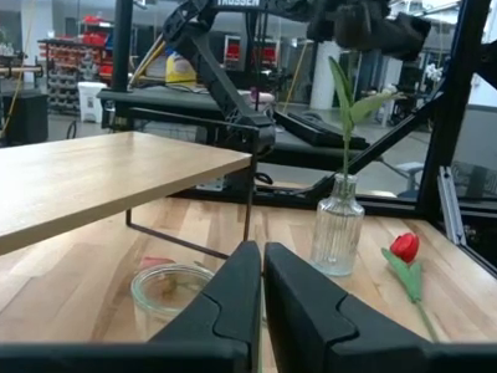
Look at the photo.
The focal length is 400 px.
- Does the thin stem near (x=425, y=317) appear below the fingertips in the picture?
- Yes
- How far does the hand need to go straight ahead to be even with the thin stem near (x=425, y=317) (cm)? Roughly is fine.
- About 28 centimetres
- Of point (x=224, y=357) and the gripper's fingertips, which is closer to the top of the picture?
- The gripper's fingertips
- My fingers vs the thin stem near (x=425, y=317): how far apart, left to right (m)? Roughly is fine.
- 0.22 metres to the right
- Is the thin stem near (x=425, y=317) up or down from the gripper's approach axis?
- Down
